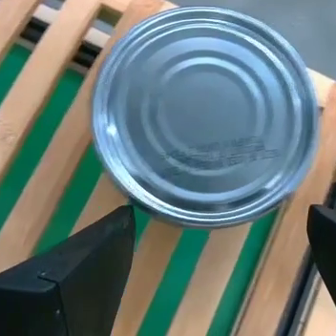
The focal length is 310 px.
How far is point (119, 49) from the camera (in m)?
0.109
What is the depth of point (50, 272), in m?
0.061
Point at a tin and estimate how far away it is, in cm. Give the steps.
Position in the image: (204, 112)
Edge pixels: (91, 117), (318, 117)
Apparent span = 318 − 91 = 227 px
Actual span ≈ 8.1 cm
Distance = focal length × actual span ÷ apparent span = 310 × 8.1 ÷ 227 = 11.1 cm
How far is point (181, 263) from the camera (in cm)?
14.3
